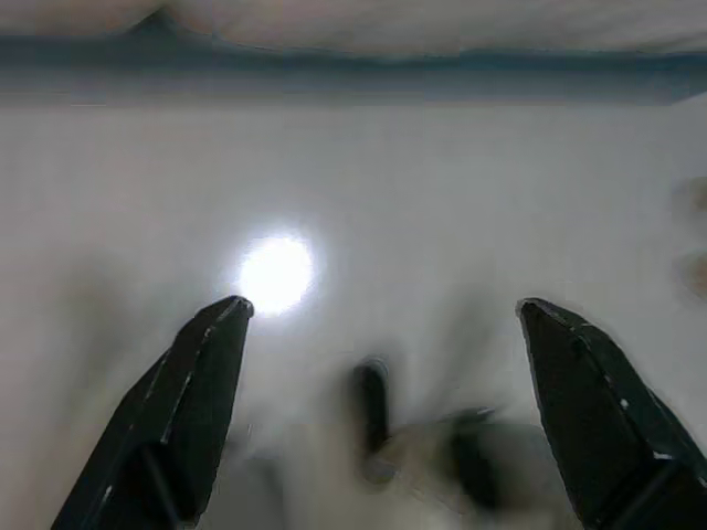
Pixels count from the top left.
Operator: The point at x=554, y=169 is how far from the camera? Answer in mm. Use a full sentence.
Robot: The point at x=554, y=169 appears at a camera distance of 826 mm.
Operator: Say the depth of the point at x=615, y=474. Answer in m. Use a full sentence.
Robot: The point at x=615, y=474 lies at roughly 0.074 m from the camera.
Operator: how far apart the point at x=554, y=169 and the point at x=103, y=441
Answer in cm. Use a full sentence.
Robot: distance from the point at x=554, y=169 to the point at x=103, y=441 is roughly 87.4 cm
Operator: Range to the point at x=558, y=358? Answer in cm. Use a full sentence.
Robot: The distance from the camera to the point at x=558, y=358 is 9.3 cm.
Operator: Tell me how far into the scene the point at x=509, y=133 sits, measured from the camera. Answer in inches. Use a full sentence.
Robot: The distance between the lens and the point at x=509, y=133 is 32.1 in.
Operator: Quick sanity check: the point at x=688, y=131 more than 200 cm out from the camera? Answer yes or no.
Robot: No
